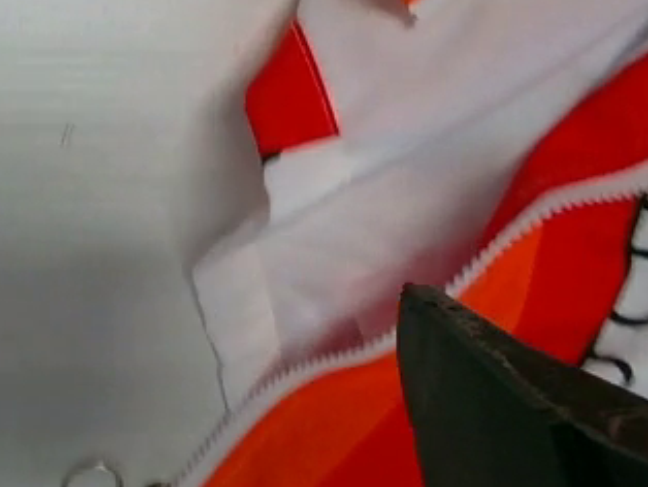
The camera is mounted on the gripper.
The estimated depth of the surface at [360, 306] from the camera is 285 mm.
The surface at [646, 62] lies at roughly 257 mm from the camera.
In this image, the depth of the surface at [203, 83] is roughly 242 mm.
